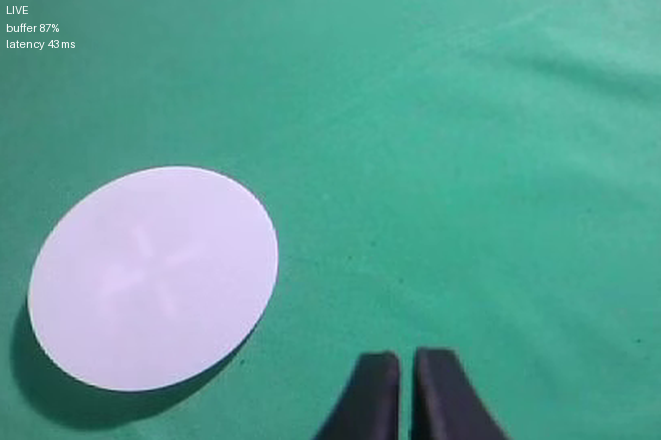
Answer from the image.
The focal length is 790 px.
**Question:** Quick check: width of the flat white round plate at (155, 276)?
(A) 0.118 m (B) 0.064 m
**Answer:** (A)

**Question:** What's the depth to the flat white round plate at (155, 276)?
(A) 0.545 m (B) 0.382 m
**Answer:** (B)

